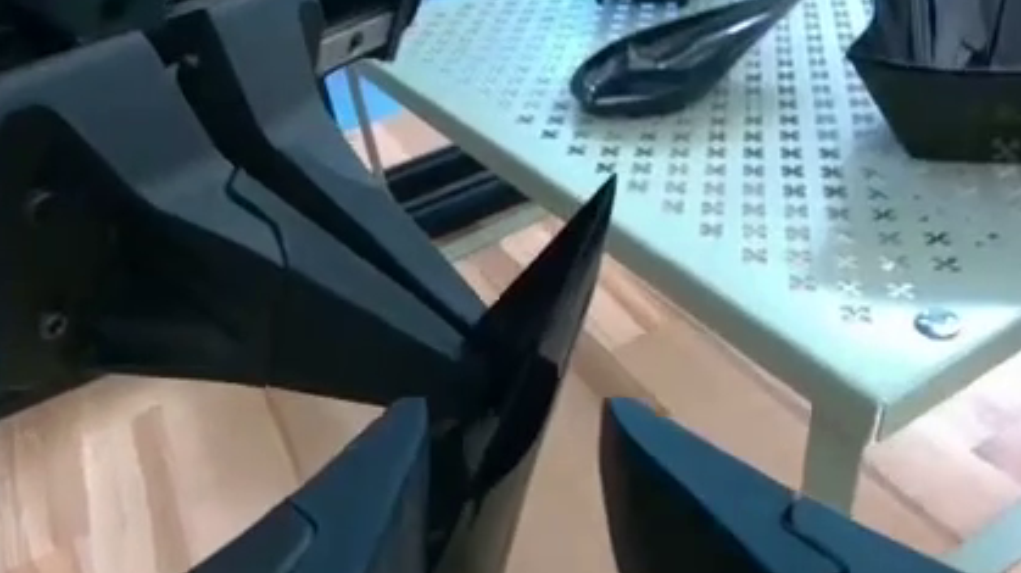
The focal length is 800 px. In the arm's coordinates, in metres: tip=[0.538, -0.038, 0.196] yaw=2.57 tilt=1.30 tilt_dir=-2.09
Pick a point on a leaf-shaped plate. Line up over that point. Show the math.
Leaf-shaped plate: at (539, 335)
Going straight down, the gripper lands at: (535, 445)
Error right in the image ≈ 0.003 m
Error up in the image ≈ 0.009 m
Image right, in the arm's axes = (cos(yaw), sin(yaw)) = (cos(2.57), sin(2.57)) = (-0.841, 0.541)
Image up, in the arm's axes = (-sin(yaw), cos(yaw)) = (-0.541, -0.841)
Move = error right × image right + error up × image up = 0.003 × (-0.841, 0.541) + 0.009 × (-0.541, -0.841) = (-0.007, -0.006) m
New position = tip + move = (0.538, -0.038) + (-0.007, -0.006) = (0.531, -0.044) m
Length of the move = √((-0.007)² + (-0.006)²) = 0.009 m
Lined up before moving (within 0.02 m)? 0.009 < 0.02, so yes
